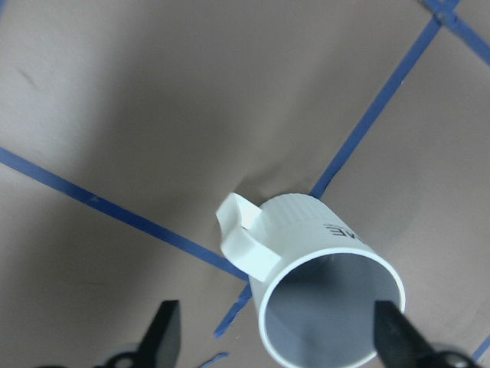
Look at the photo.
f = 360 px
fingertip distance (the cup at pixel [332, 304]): 10.5 centimeters.
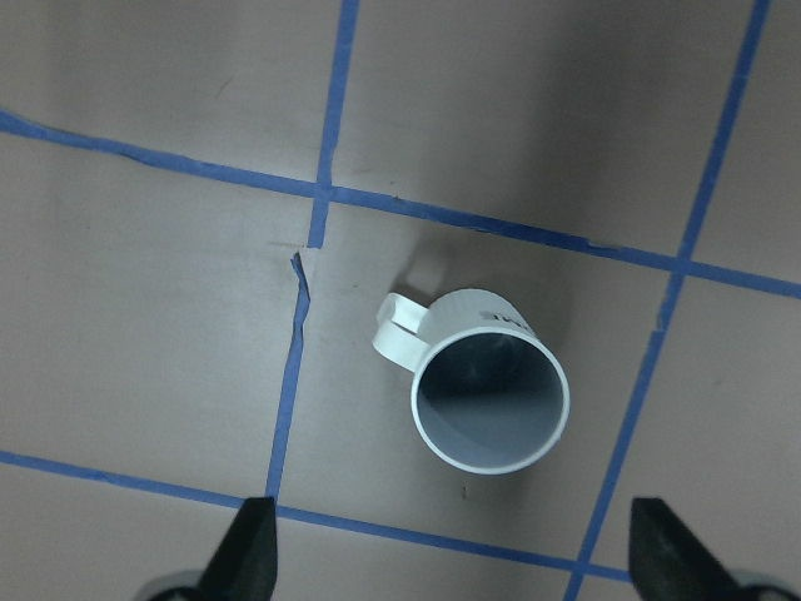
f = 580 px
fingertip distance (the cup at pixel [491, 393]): 24.1 centimeters.
